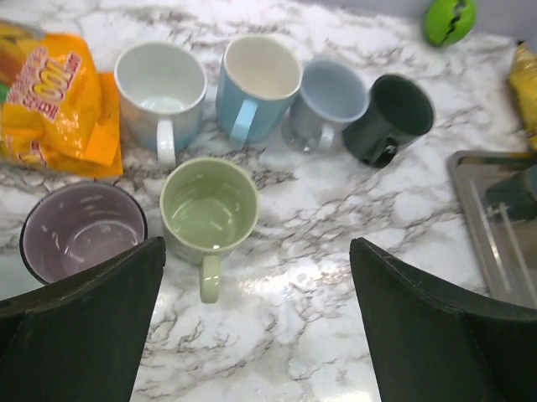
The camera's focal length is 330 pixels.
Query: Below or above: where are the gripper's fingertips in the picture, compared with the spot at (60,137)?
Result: Below
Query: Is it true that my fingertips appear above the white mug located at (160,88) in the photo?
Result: No
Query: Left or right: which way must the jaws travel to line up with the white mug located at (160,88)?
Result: Left
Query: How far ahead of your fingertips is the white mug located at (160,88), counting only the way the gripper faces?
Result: Roughly 0.272 m
